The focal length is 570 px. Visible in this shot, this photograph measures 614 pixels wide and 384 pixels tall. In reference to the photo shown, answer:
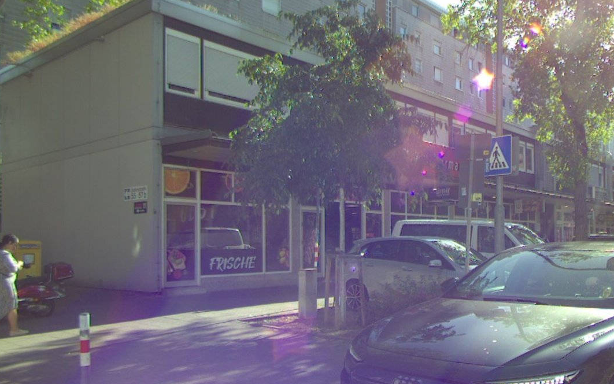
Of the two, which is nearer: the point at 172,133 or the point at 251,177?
the point at 251,177

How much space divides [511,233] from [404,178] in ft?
13.6

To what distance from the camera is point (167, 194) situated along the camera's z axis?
48.6 ft

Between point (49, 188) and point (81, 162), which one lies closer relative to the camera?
point (81, 162)

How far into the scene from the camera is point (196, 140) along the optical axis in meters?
13.6

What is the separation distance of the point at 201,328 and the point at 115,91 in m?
8.75

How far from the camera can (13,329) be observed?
9468mm

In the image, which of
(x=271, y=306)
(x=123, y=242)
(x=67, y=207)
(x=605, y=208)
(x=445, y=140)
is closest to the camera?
(x=271, y=306)

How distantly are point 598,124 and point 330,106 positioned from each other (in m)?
17.1

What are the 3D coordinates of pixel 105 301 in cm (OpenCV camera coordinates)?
(-425, 227, 1272)

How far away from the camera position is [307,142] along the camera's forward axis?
923cm

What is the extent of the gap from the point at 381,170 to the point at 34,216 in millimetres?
14286

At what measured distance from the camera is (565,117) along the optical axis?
688 inches

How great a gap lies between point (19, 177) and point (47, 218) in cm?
260

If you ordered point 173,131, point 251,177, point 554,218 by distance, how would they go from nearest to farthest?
point 251,177
point 173,131
point 554,218

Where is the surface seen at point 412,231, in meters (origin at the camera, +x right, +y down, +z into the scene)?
(2.25, 0.80, 11.89)

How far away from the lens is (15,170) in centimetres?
2064

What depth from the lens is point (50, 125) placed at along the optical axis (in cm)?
1864

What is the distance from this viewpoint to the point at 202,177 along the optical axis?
15.6m

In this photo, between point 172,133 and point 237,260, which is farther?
point 237,260

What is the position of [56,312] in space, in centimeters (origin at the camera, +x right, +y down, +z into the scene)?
(-462, 218, 1122)

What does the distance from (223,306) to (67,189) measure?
841 cm

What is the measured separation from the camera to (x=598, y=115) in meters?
20.1
